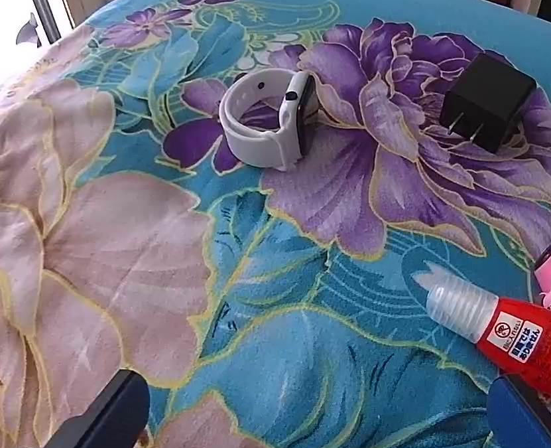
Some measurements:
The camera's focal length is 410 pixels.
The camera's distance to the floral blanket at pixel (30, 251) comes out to 0.17 m.
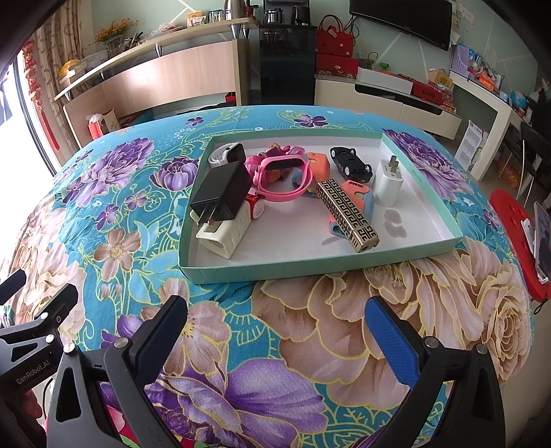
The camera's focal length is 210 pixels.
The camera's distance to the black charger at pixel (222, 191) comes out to 0.16 m.
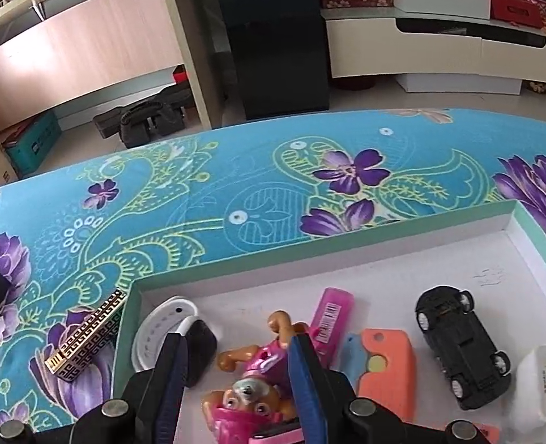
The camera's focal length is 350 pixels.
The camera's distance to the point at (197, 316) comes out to 0.19 m.
